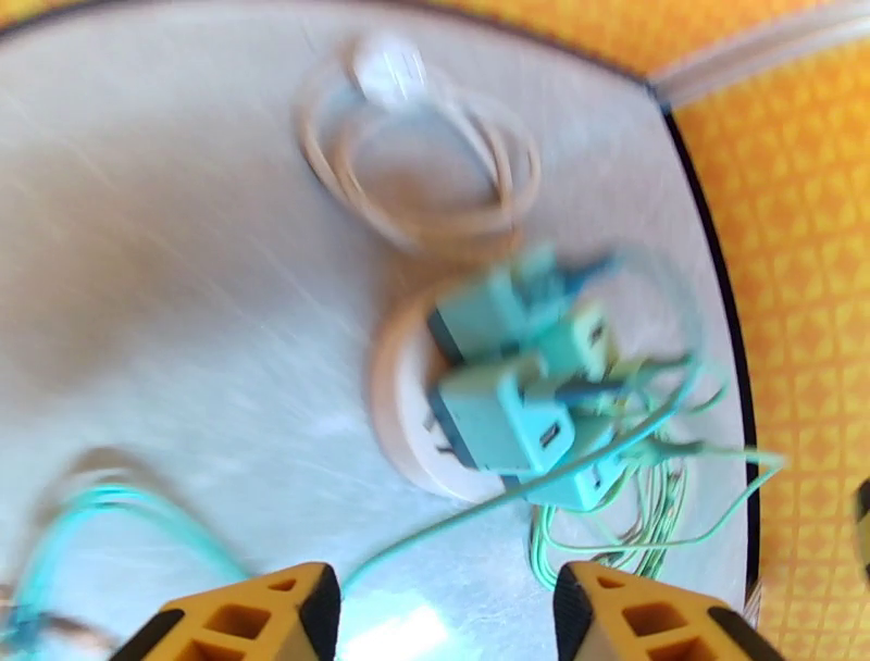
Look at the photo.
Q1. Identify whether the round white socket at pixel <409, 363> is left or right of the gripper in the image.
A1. Left

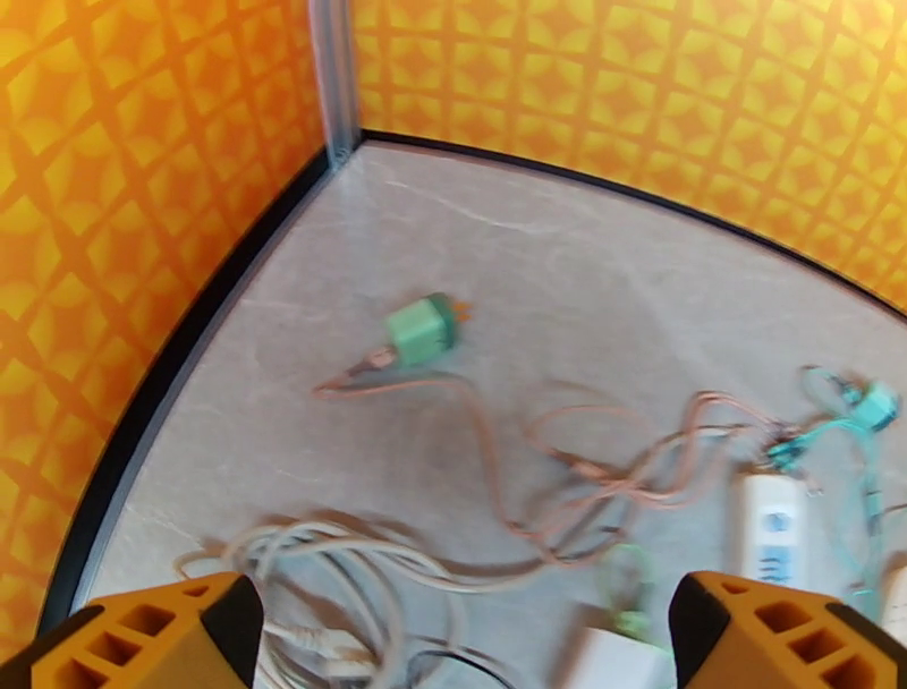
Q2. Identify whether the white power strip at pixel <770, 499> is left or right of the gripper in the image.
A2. Right

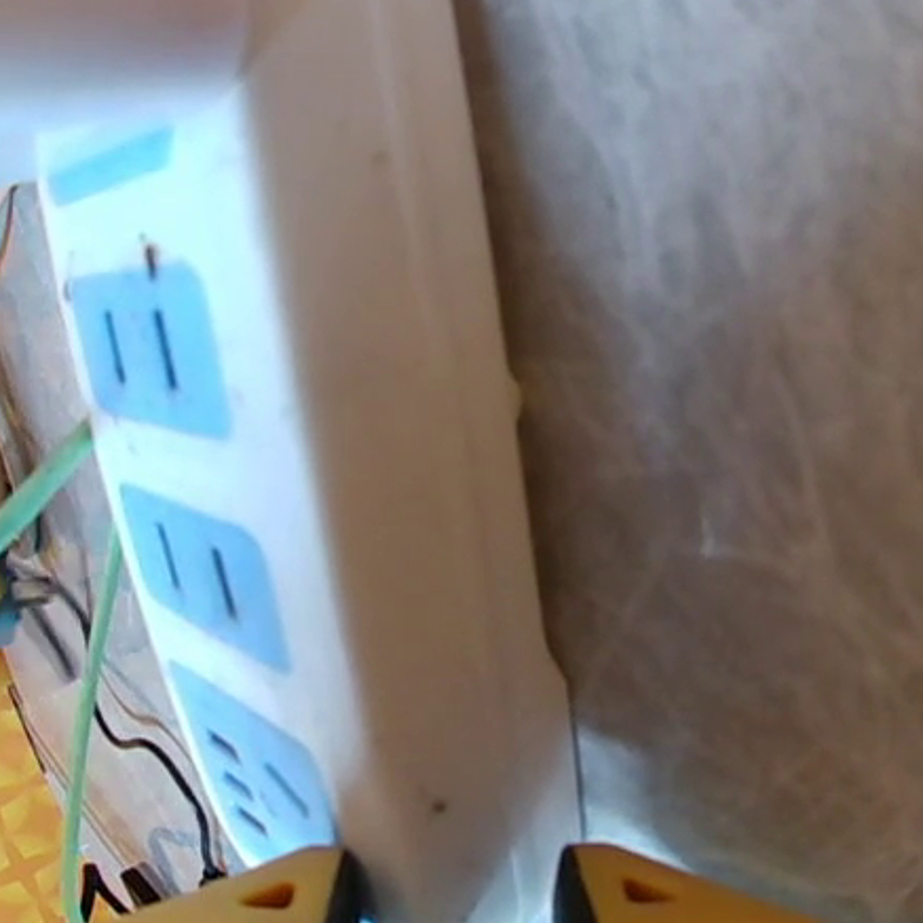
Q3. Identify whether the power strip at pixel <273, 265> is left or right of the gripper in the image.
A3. Left

